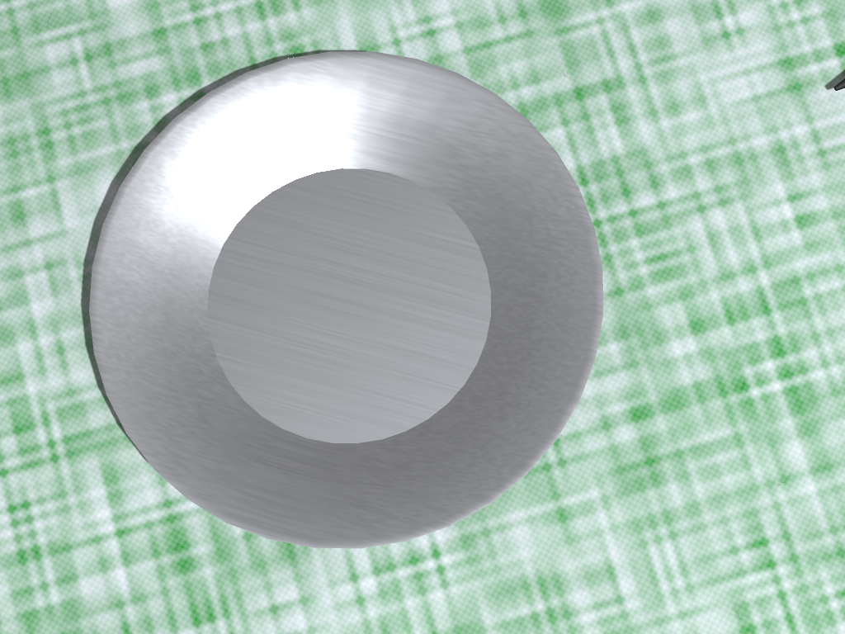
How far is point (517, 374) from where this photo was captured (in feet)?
2.052

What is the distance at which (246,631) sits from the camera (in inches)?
24.32

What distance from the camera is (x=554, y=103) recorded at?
661 mm

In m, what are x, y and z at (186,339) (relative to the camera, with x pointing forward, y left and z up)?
(0.636, 0.084, -0.008)

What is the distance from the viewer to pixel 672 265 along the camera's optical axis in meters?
0.644

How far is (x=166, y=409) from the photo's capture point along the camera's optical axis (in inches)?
24.53

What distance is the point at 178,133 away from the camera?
643mm

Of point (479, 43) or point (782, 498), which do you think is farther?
point (479, 43)

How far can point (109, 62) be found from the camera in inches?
26.45

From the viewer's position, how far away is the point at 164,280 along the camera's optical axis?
2.096ft

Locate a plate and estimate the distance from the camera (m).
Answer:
(346,300), 0.641 m

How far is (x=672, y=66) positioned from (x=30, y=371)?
25.8 centimetres

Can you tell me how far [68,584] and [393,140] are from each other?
194 millimetres

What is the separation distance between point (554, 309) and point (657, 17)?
0.404 ft

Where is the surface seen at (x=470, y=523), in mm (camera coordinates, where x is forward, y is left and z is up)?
(624, -17, -72)

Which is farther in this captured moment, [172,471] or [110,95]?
[110,95]

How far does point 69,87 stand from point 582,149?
0.191 meters
